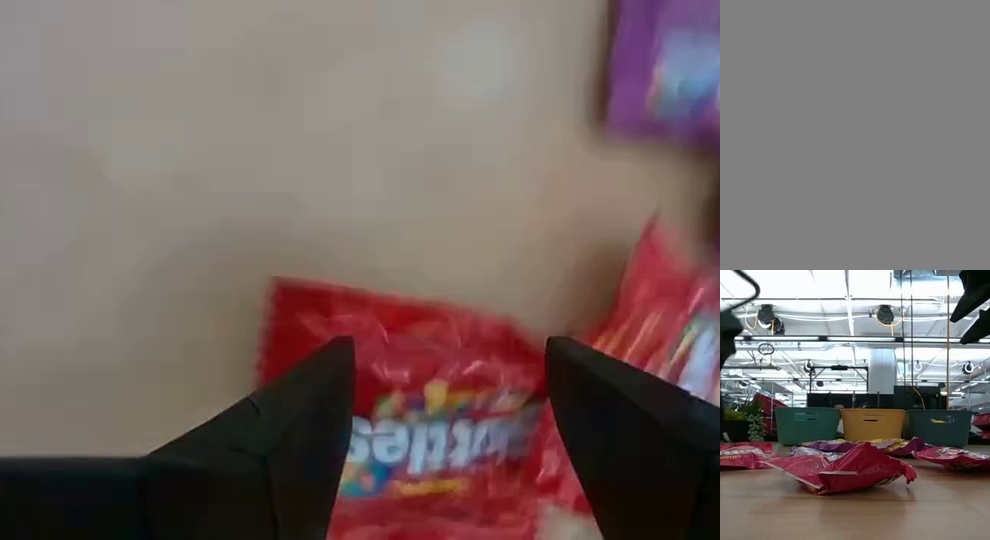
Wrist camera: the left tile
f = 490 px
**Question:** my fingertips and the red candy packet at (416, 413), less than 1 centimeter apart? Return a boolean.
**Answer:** false

